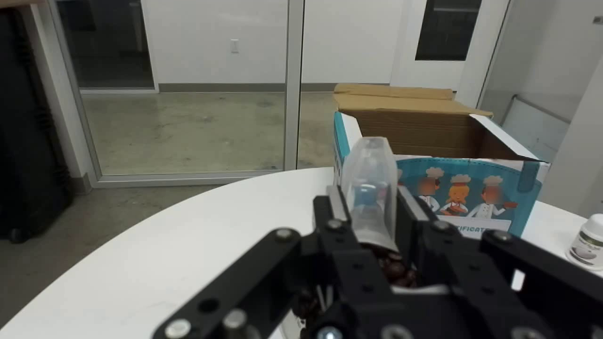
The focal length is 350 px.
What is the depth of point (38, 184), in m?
1.45
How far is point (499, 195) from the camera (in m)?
0.41
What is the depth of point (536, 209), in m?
0.58
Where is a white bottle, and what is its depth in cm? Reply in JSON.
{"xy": [585, 251], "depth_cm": 46.0}
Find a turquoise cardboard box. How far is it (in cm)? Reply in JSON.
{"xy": [478, 189], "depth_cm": 40.4}
